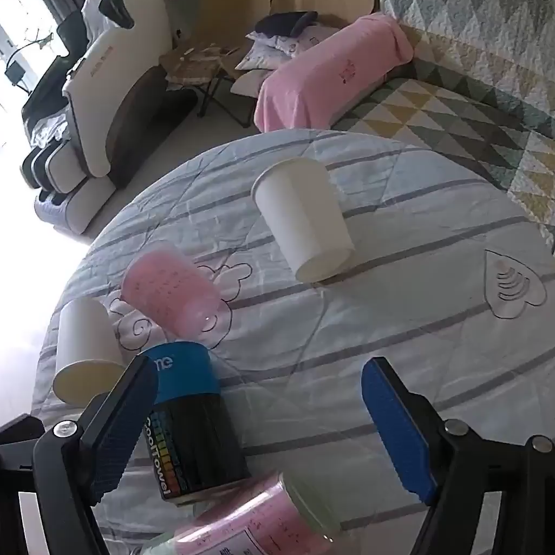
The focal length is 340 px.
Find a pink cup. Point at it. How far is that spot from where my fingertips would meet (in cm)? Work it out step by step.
Where the fingertips would meet: pixel (261, 367), depth ~ 12.9 cm
Pink cup: pixel (163, 285), depth ~ 25.8 cm
Forward = object depth - fingertip depth = 25.8 - 12.9 = 12.9 cm
Right of the fingertips ~ -7.7 cm
Down from the fingertips ~ -2.9 cm
Distance = sqrt(forward**2 + right**2 + down**2) = sqrt(12.9**2 + (-7.7)**2 + (-2.9)**2) = 15.3 cm
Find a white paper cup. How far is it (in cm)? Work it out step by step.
Location: (295, 194)
Edge pixels: (274, 236), (337, 201)
Span in pixels = sqrt((337 - 274)**2 + (236 - 201)**2) = 72 px
Physical span ~ 5.9 cm
Distance = focal length * physical span / span in pixels = 340 * 5.9 / 72 = 27.9 cm
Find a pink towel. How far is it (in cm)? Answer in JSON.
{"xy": [332, 74], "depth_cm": 75.9}
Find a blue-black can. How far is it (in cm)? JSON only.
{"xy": [196, 454], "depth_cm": 18.4}
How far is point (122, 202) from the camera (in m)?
1.605
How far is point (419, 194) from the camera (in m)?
0.290
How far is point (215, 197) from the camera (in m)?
0.363
